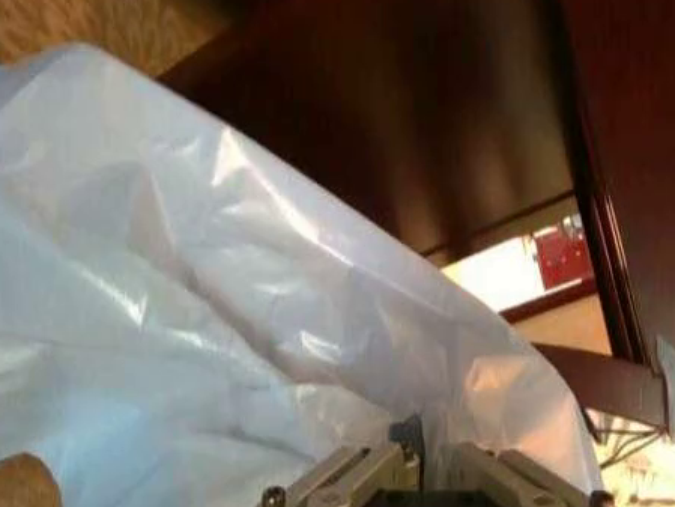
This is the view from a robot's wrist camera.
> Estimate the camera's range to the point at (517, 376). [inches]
7.9
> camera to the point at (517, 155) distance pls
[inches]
39.5
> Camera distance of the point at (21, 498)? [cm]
59.4
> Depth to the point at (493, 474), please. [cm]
15.0
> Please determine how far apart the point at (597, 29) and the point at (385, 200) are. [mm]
653
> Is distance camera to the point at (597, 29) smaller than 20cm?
No
